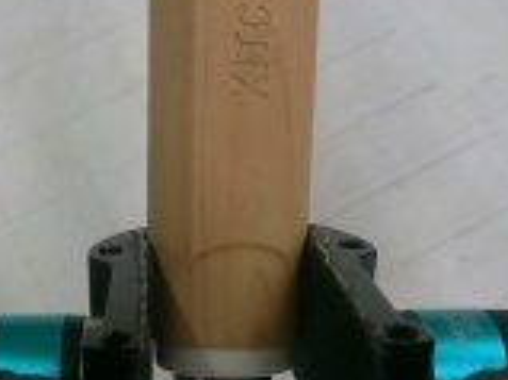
**Question:** Where along the depth axis is the point at <107, 365>, counting from the camera?
A) 40 millimetres
B) 214 millimetres
C) 69 millimetres
D) 122 millimetres
**Answer:** C

**Question:** What's the distance from my viewpoint to the point at <145, 247>?
A) 60 millimetres
B) 97 millimetres
**Answer:** B

**Question:** distance from the point at <190, 135> to the handle at <231, 84>?
**Answer:** 9 millimetres

